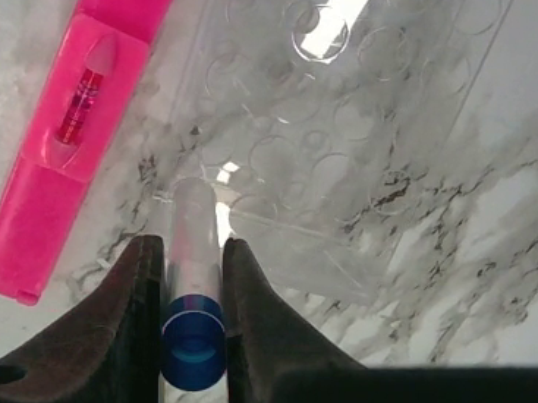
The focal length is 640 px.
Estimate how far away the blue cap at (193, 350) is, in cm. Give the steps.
Actual size ≈ 1.6 cm
Opposite edges: (193, 295), (193, 390)
Size in pixels = 390 - 295 = 95 px
Distance from the camera = focal length · actual size / size in pixels = 640 · 1.6 / 95 = 10.8 cm
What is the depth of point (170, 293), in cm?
11.8
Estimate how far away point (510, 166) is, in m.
0.228
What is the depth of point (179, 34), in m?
0.201
